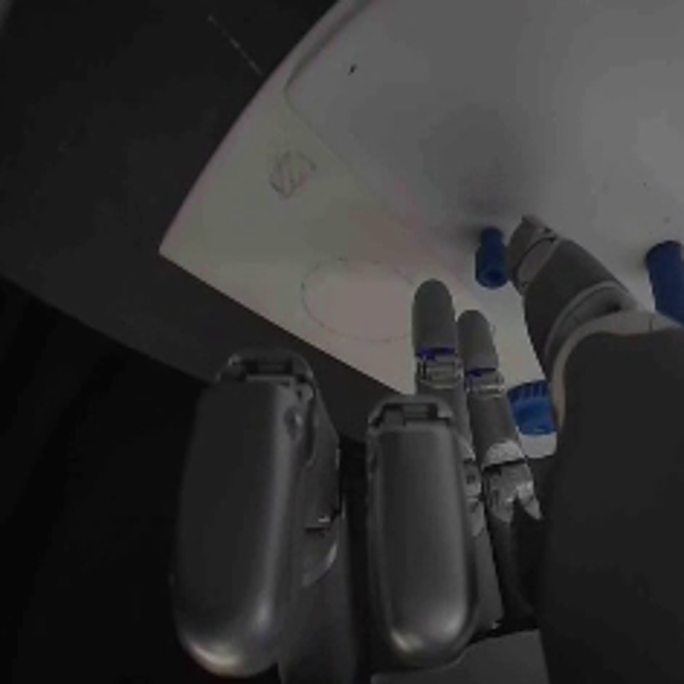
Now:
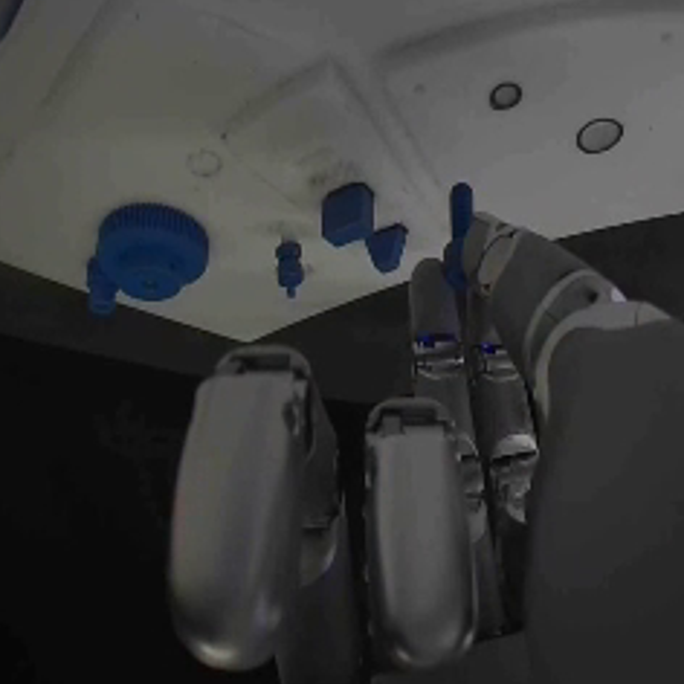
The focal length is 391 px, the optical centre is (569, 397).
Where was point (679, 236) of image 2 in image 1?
out of view
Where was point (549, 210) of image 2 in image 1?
out of view
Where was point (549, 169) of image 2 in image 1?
out of view
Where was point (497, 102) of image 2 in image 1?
out of view
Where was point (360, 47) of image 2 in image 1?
out of view
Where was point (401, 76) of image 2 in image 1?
out of view
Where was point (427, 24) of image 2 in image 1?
out of view
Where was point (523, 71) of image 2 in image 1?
out of view
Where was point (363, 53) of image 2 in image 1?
out of view
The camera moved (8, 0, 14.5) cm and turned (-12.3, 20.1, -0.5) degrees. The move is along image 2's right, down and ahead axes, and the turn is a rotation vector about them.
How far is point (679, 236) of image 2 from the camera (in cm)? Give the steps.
Match in image 1: out of view, so can't triangulate
Depth ≈ 31.7 cm
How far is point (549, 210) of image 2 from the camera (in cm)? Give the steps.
Match in image 1: out of view, so can't triangulate
Depth ≈ 22.0 cm
